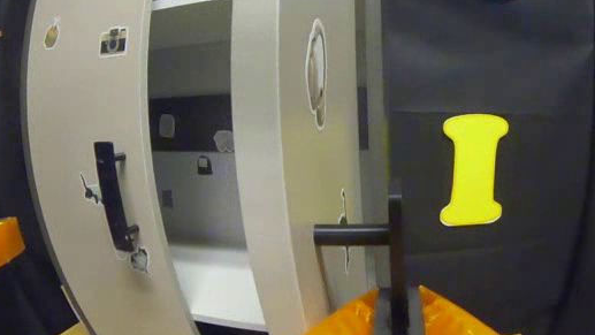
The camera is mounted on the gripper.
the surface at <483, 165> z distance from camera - 41.3 centimeters
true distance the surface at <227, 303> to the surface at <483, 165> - 34.4 centimeters
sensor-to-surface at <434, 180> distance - 42.6 centimeters
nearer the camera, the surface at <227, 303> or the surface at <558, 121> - the surface at <227, 303>
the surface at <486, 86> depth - 39.5 centimeters
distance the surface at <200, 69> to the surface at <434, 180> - 30.5 centimeters
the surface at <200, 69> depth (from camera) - 36.2 centimeters
